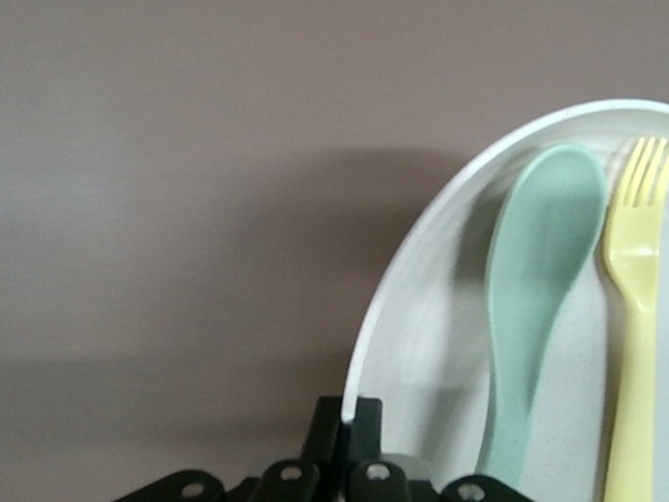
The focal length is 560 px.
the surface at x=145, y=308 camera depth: 10 inches
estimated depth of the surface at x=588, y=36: 11 inches
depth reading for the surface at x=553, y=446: 7 inches
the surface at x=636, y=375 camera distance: 7 inches
